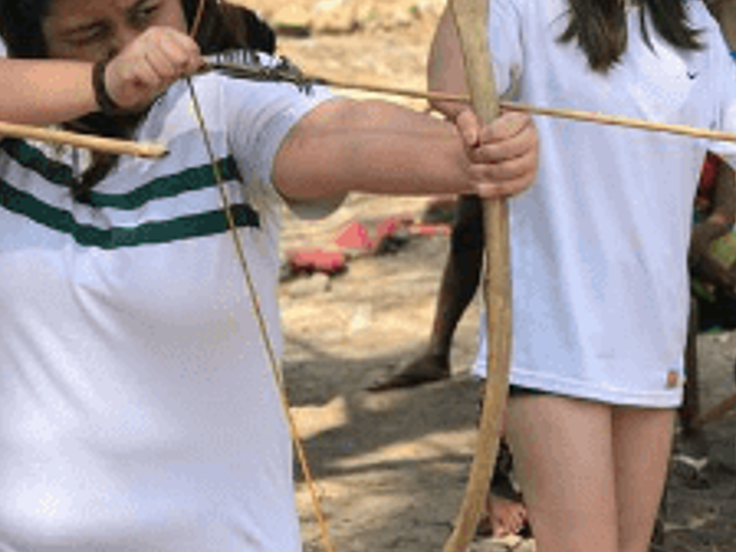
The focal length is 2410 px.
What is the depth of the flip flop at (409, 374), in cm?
737.1
